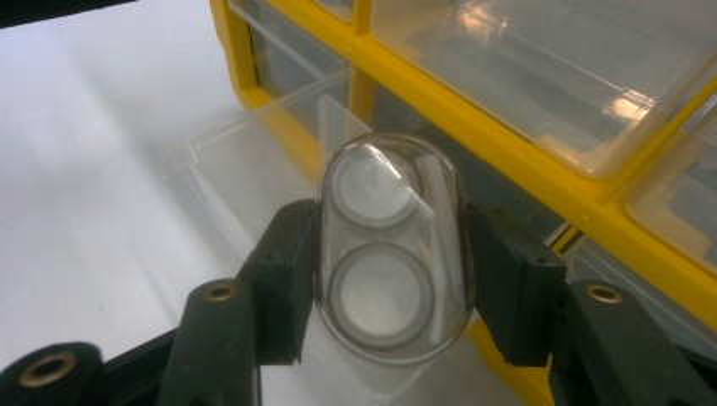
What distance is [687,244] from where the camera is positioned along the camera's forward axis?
10.4cm

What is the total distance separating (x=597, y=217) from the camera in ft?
0.38

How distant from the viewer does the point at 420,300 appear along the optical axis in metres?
0.08

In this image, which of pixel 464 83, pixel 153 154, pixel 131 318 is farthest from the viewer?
pixel 153 154

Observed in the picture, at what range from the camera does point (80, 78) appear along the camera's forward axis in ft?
1.06

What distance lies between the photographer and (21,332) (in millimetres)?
192

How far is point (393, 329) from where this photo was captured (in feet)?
0.26

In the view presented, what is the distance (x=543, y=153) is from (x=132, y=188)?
0.26m

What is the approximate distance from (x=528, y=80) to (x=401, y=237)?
8.0cm

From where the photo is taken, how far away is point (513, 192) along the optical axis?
14.3cm

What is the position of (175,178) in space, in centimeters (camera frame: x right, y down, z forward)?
(-13.1, -1.8, 26.3)

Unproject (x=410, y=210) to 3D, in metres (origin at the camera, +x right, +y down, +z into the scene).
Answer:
(0.012, 0.002, 0.083)

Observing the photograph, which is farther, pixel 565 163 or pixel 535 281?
pixel 565 163

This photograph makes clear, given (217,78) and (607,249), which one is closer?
(607,249)

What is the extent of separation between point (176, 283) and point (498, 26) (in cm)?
20.9

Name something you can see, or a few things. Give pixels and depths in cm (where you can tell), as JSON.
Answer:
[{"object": "yellow cabinet", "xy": [541, 181], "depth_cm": 12.5}, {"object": "clear oval case", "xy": [389, 246]}]

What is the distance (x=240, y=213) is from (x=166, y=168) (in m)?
0.07

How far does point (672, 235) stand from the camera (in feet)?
0.35
